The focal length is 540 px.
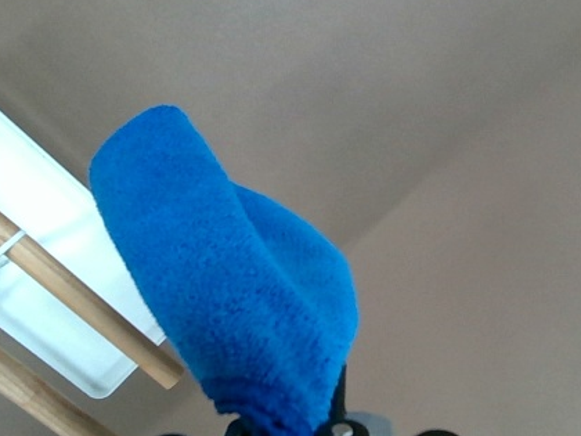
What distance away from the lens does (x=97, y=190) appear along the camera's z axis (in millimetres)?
147

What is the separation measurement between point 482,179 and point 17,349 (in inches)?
15.30

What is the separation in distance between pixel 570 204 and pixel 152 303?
0.46 metres

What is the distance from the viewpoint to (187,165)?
14.4cm

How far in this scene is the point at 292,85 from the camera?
0.42 meters

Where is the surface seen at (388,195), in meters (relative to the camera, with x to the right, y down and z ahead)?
(0.083, -0.019, 0.447)

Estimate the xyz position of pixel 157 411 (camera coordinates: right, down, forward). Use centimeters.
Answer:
(-10.1, 14.8, 43.3)

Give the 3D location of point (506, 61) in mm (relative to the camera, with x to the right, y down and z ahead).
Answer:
(193, -140, 453)

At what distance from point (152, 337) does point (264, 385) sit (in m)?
0.30

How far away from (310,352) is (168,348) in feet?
0.90

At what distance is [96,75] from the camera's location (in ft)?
1.29

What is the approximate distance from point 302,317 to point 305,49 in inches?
13.01

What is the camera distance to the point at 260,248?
0.441ft

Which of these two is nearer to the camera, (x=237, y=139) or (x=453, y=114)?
(x=237, y=139)

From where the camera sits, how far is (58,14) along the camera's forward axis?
38.3 cm

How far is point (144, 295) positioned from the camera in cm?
13.4

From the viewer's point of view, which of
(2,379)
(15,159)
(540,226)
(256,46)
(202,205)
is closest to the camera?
(202,205)

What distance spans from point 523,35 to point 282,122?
0.770ft

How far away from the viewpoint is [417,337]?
18.46 inches

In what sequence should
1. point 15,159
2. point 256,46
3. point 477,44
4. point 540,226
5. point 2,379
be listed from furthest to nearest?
point 540,226, point 477,44, point 256,46, point 15,159, point 2,379

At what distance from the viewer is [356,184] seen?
44.1 cm

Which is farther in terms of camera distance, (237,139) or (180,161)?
(237,139)

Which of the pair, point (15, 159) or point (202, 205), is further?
point (15, 159)
